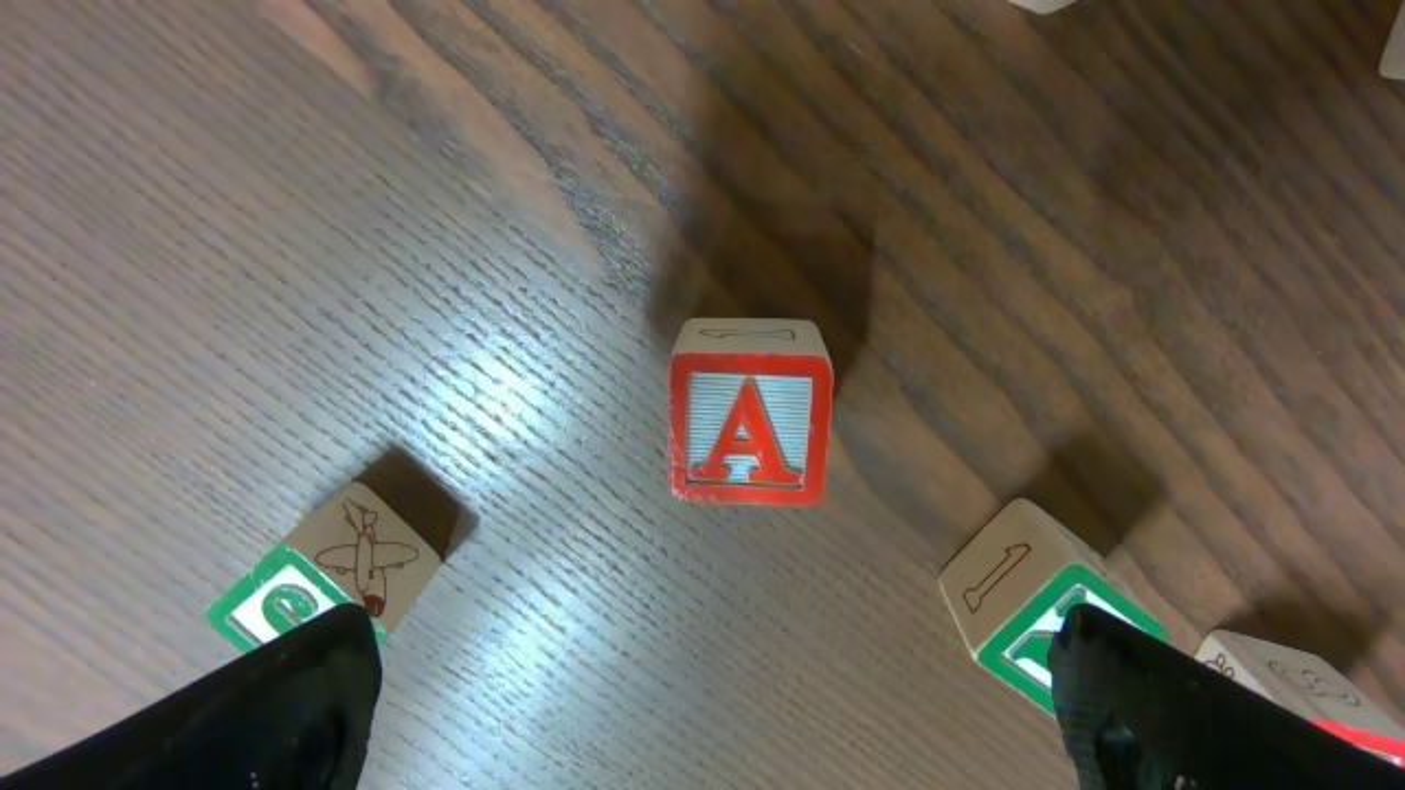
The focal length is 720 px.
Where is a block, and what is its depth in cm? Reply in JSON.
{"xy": [749, 365], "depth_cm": 12.9}
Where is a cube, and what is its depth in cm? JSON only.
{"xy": [1276, 670], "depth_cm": 16.3}
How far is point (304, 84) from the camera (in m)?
0.15
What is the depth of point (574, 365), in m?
0.16
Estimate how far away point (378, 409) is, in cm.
16.9
